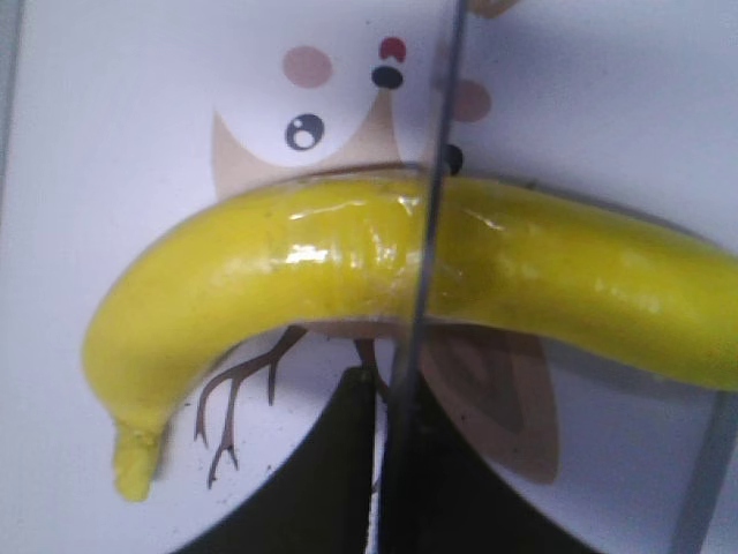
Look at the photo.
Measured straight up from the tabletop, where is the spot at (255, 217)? It's 3.4 centimeters up.
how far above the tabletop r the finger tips The drop is 4.5 centimeters.
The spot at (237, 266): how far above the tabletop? Its height is 3.6 centimeters.
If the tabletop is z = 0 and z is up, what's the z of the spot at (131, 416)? It's 2.1 centimeters up.
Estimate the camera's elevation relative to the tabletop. The camera is at 15.9 centimeters.
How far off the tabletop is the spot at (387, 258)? Its height is 3.7 centimeters.
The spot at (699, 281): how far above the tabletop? Its height is 2.9 centimeters.
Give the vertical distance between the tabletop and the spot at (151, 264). Its height is 3.1 centimeters.
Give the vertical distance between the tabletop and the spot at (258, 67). It's 0.0 centimeters up.
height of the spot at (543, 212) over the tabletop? Its height is 2.9 centimeters.
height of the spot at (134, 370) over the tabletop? Its height is 2.9 centimeters.
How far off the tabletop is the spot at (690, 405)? It's 0.0 centimeters up.
